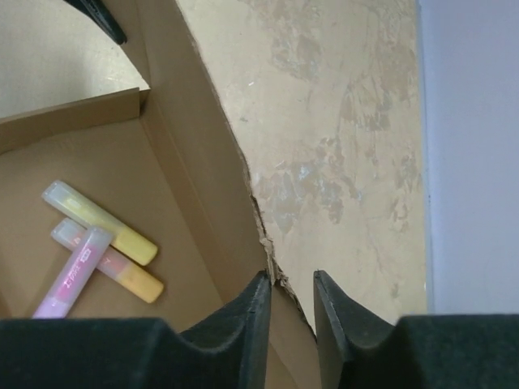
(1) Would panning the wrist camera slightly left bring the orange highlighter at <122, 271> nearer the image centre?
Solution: yes
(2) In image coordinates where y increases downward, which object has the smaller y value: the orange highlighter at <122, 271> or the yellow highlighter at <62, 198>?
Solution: the yellow highlighter
